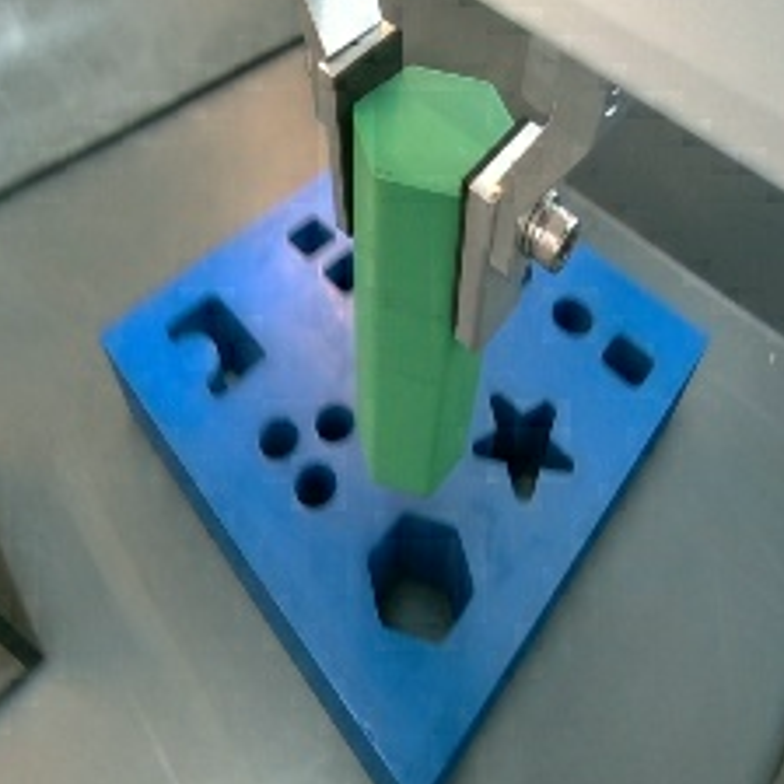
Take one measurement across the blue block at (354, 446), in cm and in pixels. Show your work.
Actual size ≈ 23.8 cm
Opposite edges: (133, 310), (565, 576)
Size in pixels = √((565 − 133)² + (576 − 310)²) = 507 px
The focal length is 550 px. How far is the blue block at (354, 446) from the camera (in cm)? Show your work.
Distance = focal length × actual size / size in pixels = 550 × 23.8 / 507 = 25.8 cm
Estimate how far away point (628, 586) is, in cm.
27.3
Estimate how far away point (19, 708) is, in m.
0.242
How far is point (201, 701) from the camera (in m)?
0.244
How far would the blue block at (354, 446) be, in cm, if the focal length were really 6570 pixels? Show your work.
Distance = focal length × actual size / size in pixels = 6570 × 23.8 / 507 = 308.4 cm
